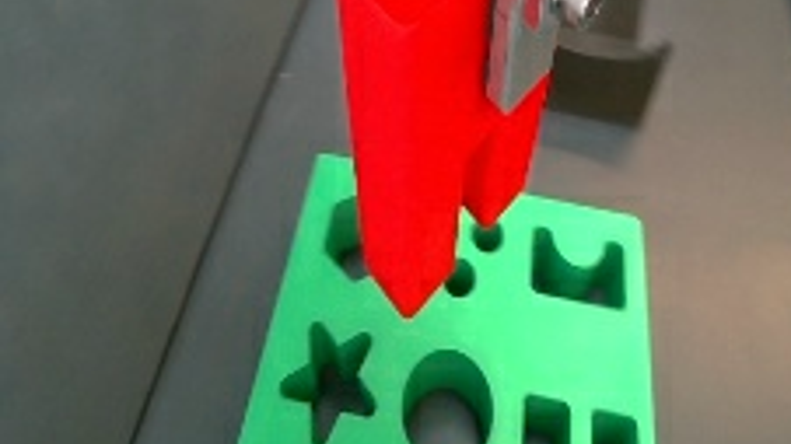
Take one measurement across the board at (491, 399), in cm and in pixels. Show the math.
Actual size ≈ 23.0 cm
Opposite edges: (262, 352), (653, 432)
Apparent size = sqrt((653 - 262)^2 + (432 - 352)^2) = 399 px
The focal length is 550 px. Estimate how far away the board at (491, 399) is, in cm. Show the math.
Distance from the camera = focal length * actual size / apparent size = 550 * 23.0 / 399 = 31.7 cm
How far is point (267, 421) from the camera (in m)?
0.306
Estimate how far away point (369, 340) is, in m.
0.337
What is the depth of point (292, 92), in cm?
48.6
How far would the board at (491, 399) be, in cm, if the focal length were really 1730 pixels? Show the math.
Distance from the camera = focal length * actual size / apparent size = 1730 * 23.0 / 399 = 99.7 cm
